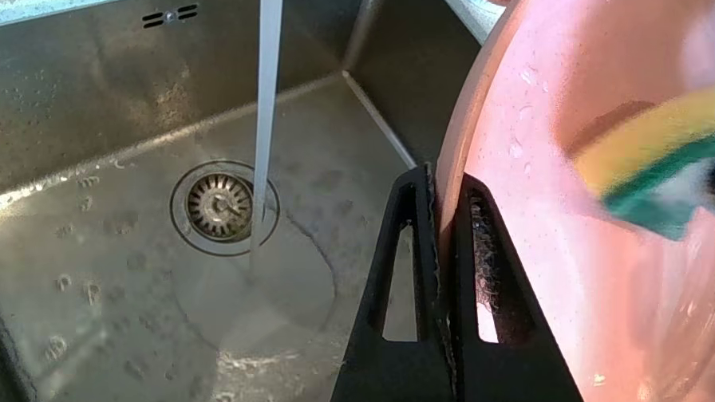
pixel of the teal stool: Not in frame
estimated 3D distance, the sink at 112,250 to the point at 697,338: 19 inches
